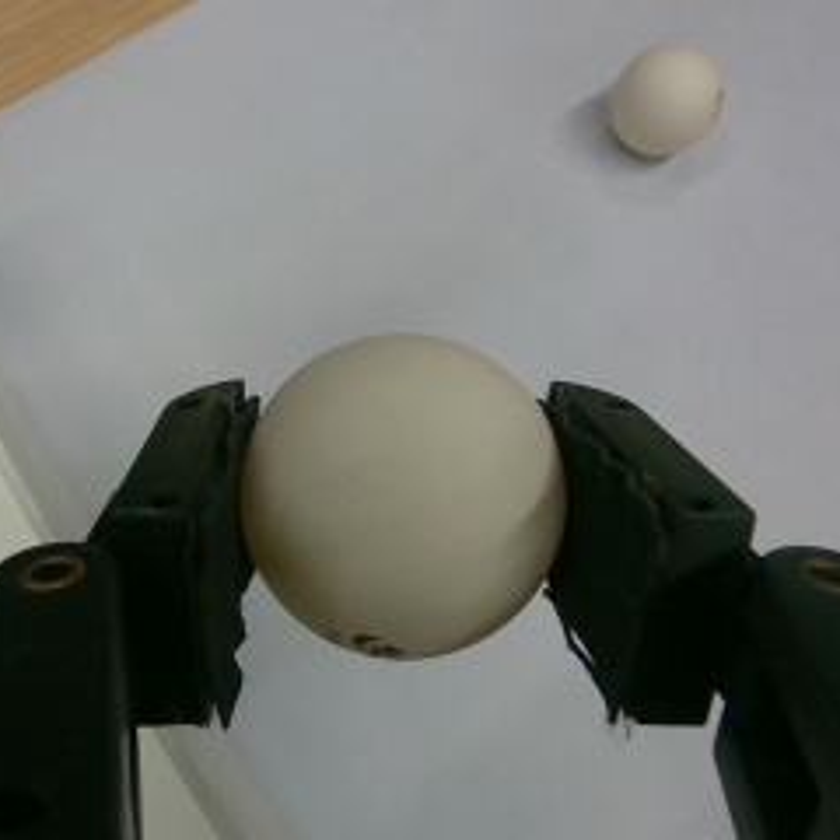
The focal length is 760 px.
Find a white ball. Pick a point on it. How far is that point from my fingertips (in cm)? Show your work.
Where the fingertips would meet: at (390, 470), depth ≈ 11.4 cm
White ball: at (666, 89), depth ≈ 27.6 cm
Ahead = object depth − fingertip depth = 27.6 − 11.4 = 16.2 cm
Right of the fingertips ≈ 11.5 cm
Down from the fingertips ≈ -12.9 cm
Total distance = √(ahead² + right² + down²) = √(16.2² + 11.5² + (-12.9)²) = 23.7 cm
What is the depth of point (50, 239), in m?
0.298
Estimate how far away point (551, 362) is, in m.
0.274
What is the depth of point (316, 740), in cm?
22.8
